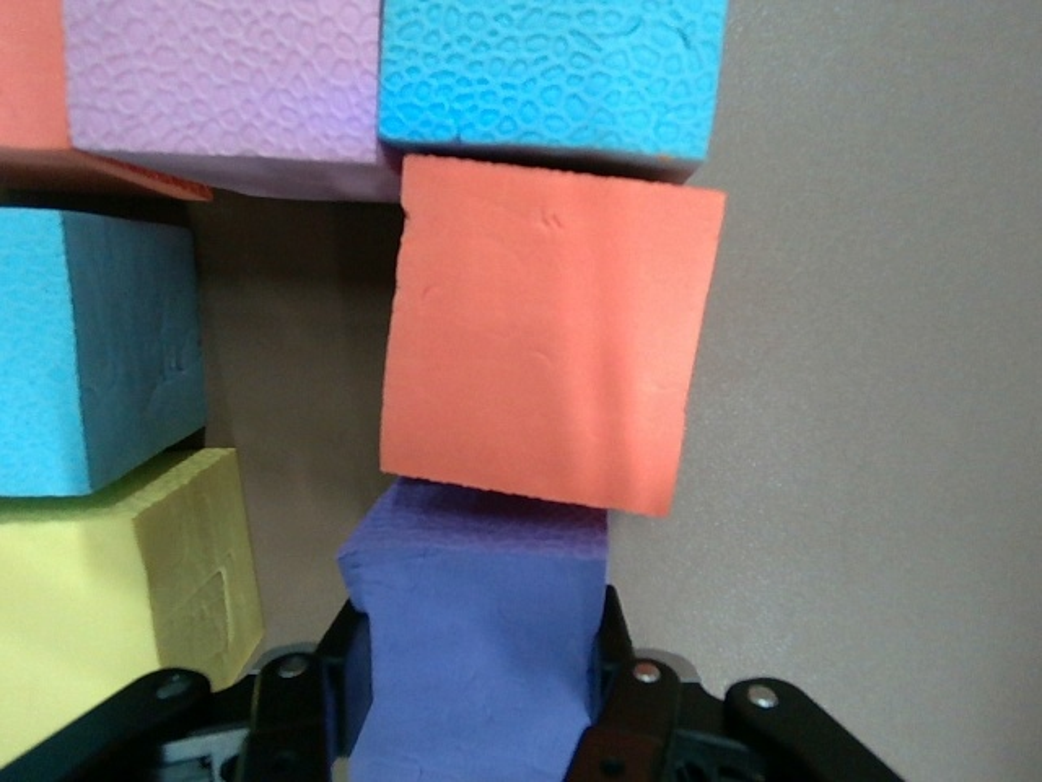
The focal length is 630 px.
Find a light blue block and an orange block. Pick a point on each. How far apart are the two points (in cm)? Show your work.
Light blue block: at (609, 80), depth ≈ 10.5 cm
Orange block: at (556, 285), depth ≈ 11.4 cm
Difference in the image plane ≈ 3.4 cm
Depth difference = 11.4 - 10.5 = 0.9 cm
Distance = √(difference in the image plane² + depth difference²) = √(3.4² + 0.9²) = 3.5 cm
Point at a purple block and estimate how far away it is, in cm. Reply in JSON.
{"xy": [248, 96], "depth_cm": 11.2}
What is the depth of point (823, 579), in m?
0.18
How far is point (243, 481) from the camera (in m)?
0.19
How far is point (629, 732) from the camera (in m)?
0.09
